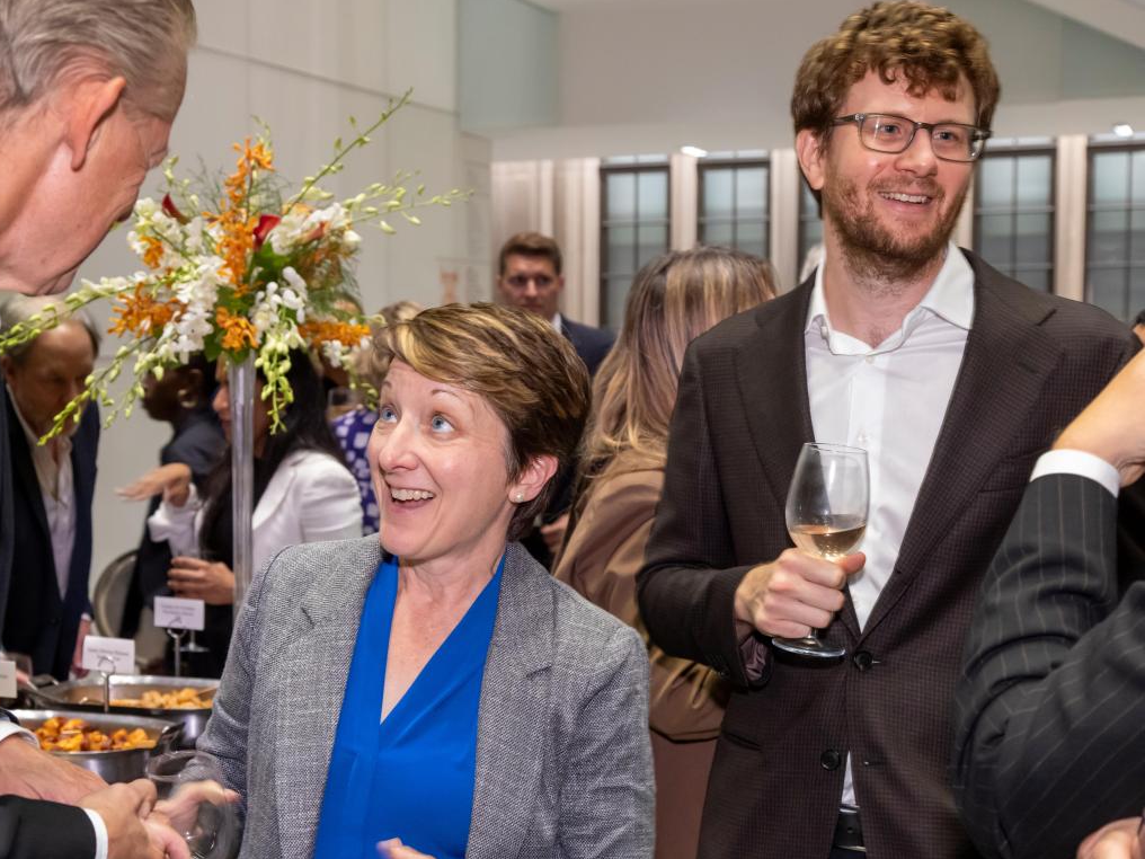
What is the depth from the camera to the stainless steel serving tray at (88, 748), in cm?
268.8
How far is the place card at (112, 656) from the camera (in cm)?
341.2
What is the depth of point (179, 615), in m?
3.600
